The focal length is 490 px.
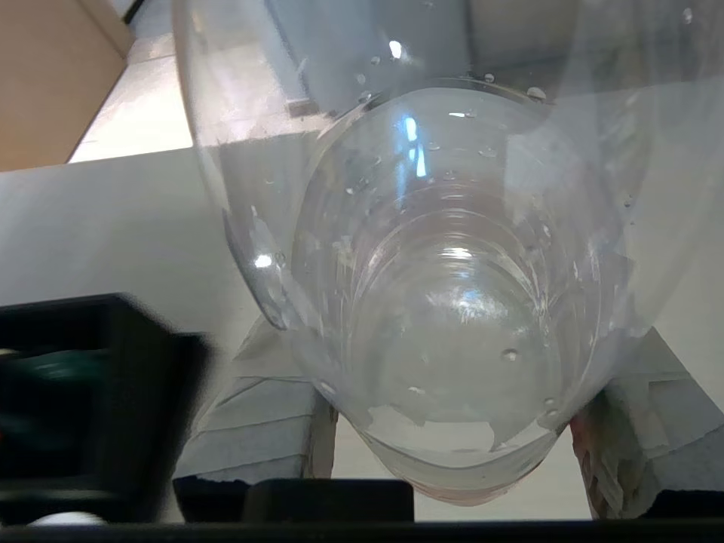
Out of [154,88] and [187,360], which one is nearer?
[187,360]

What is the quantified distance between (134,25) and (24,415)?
3212 mm

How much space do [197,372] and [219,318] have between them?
0.171 ft

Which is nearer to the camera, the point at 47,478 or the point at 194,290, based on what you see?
the point at 47,478

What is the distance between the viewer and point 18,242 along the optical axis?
57.8cm

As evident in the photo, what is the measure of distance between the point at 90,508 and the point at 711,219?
480 mm

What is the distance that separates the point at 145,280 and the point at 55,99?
219.2 cm

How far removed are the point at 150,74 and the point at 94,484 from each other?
2746 millimetres

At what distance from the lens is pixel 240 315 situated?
424 millimetres

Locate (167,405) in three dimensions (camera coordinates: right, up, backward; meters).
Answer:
(-0.141, -0.098, -0.370)

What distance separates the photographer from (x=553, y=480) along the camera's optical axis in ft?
0.916

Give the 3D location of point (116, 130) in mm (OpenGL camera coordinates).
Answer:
(-1135, 654, -2376)

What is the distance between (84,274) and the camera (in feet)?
1.681

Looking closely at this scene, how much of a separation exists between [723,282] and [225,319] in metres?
0.381

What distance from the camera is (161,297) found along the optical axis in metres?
0.464

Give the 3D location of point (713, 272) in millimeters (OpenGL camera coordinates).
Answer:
(241, -1, -314)

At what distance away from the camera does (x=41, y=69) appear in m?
2.167

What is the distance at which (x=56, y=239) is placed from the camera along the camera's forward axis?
56.0 centimetres

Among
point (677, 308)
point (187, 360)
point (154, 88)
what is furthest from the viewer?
point (154, 88)

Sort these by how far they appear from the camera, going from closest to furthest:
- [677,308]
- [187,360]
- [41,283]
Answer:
1. [677,308]
2. [187,360]
3. [41,283]

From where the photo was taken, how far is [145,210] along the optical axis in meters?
0.543

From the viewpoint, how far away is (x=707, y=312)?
0.989 feet

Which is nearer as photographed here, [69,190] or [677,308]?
[677,308]
